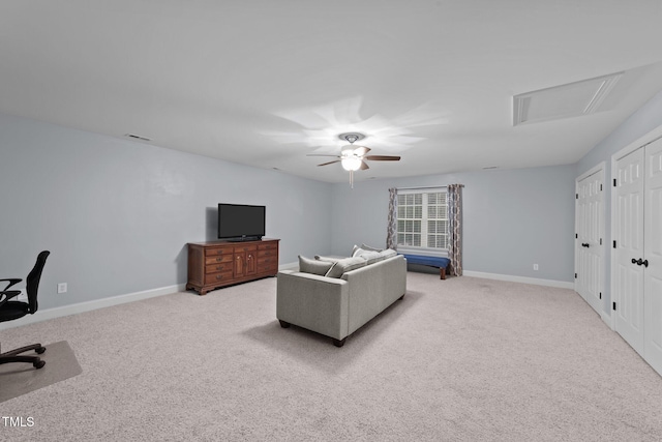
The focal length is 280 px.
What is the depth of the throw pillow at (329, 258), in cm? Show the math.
Endpoints: (314, 257), (343, 258)
Real size ≈ 35.3 cm
Apparent size = √((343 - 314)² + (258 - 257)²) = 29 px
Depth = focal length × real size / apparent size = 280 × 35.3 / 29 = 340.8 cm
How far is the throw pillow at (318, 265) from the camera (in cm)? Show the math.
Endpoints: (297, 257), (333, 264)
Real size ≈ 42.0 cm
Apparent size = √((333 - 297)² + (264 - 257)²) = 37 px
Depth = focal length × real size / apparent size = 280 × 42.0 / 37 = 317.8 cm
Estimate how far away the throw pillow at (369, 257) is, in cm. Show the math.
Endpoints: (357, 254), (384, 258)
Real size ≈ 36.5 cm
Apparent size = √((384 - 357)² + (258 - 254)²) = 27 px
Depth = focal length × real size / apparent size = 280 × 36.5 / 27 = 378.5 cm
